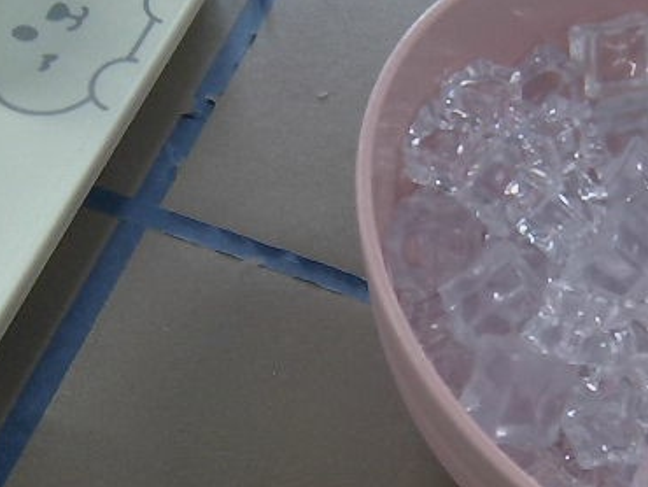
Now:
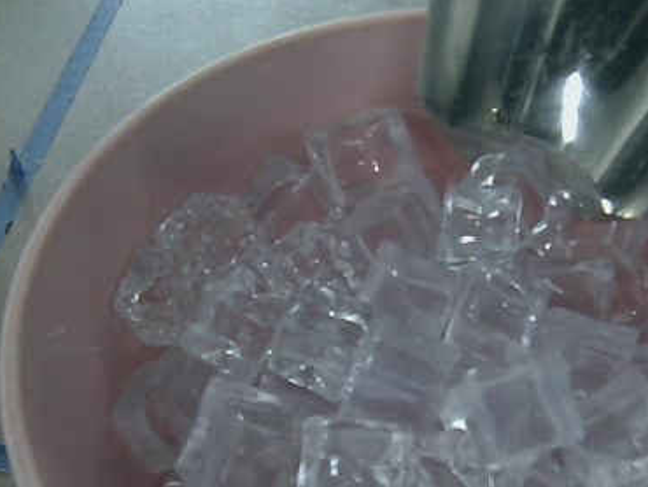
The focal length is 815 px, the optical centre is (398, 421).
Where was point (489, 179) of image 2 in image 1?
out of view
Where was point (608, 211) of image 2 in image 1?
moved
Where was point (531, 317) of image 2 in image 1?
out of view
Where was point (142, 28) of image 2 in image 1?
out of view
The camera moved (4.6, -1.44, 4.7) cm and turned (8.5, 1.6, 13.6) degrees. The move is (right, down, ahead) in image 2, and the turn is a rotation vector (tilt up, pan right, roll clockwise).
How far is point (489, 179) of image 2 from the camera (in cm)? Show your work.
Match in image 1: out of view, so can't triangulate
Estimated depth ≈ 21.6 cm
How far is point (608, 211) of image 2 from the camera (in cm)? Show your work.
Match in image 1: it moved, so can't triangulate
Estimated depth ≈ 21.6 cm
